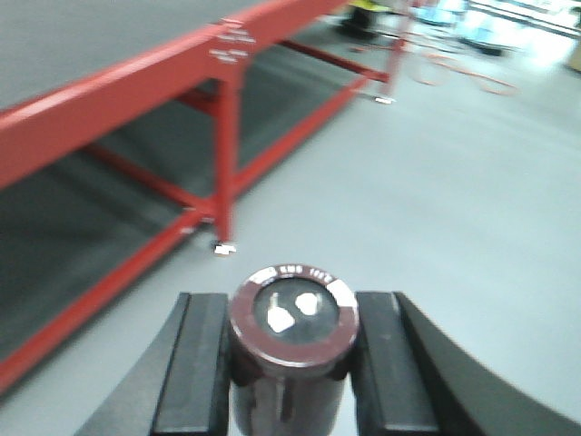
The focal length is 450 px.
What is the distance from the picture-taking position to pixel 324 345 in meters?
0.106

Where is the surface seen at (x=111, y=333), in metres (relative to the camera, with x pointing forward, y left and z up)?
(1.203, 0.477, -0.350)

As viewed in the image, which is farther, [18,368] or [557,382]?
[557,382]

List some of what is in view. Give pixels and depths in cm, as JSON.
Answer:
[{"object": "dark cylinder", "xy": [292, 317], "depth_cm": 11.1}]

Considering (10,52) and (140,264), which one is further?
(140,264)

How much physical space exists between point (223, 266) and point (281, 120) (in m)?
1.006

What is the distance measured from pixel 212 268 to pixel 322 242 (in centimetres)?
43.2

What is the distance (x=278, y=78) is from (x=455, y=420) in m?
2.446

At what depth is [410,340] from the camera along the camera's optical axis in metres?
0.107

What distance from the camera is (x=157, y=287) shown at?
1.334 meters

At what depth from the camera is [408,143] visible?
215.8 cm

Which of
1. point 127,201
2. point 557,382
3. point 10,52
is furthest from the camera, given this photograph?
point 127,201

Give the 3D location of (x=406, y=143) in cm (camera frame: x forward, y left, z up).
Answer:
(216.0, -55.7, 28.2)

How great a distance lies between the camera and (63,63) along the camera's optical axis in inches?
29.43

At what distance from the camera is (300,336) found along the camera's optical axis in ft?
0.354

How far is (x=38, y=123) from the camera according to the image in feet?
2.283

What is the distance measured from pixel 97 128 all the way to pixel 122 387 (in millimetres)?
771

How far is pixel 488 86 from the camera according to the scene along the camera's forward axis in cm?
262.1
